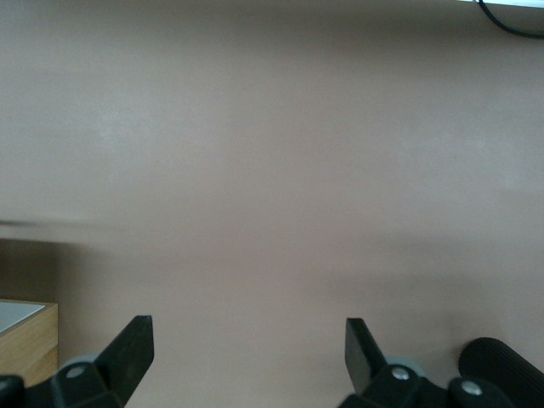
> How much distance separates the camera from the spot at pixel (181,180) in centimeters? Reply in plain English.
Its depth is about 54.1 cm.
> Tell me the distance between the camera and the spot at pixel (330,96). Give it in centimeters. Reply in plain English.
Roughly 52.7 cm from the viewpoint.
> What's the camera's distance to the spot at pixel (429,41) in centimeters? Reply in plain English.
Somewhere near 51.7 cm.
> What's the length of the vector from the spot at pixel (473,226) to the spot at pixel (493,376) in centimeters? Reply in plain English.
Roughly 23.0 cm.
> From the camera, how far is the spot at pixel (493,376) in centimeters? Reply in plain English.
That's 49.4 cm.
